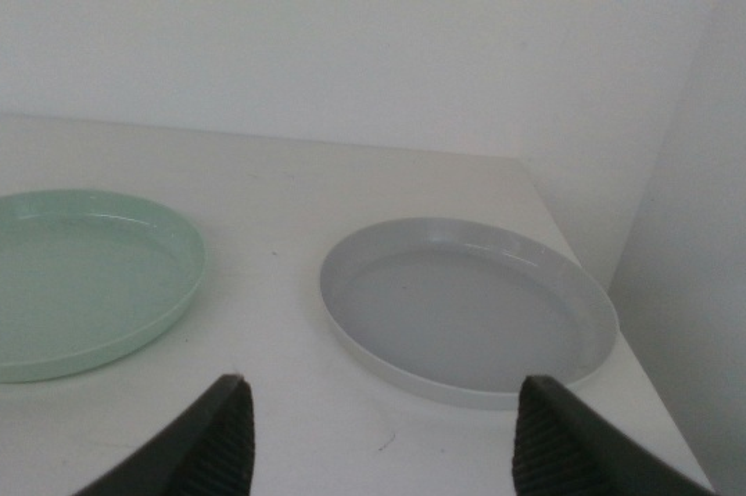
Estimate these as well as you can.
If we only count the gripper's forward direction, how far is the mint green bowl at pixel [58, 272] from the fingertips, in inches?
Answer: 10.4
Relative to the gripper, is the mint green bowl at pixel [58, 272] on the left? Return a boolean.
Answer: True
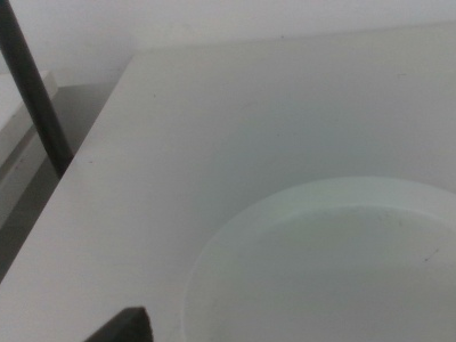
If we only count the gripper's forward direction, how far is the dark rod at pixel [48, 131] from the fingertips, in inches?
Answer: 12.3
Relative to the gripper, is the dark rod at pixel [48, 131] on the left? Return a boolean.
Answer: True
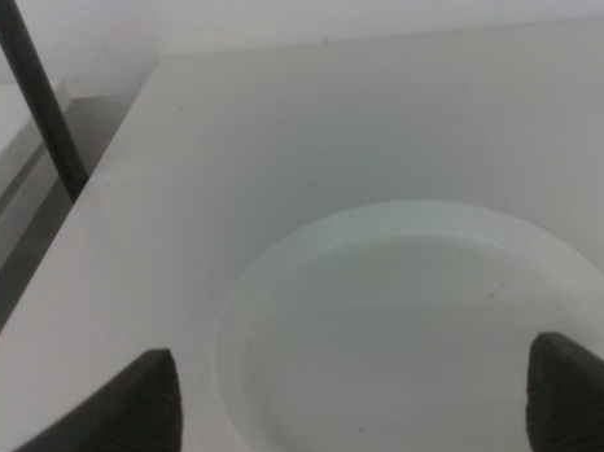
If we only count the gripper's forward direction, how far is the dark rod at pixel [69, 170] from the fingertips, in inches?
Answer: 12.6
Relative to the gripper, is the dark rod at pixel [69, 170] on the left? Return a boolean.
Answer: True
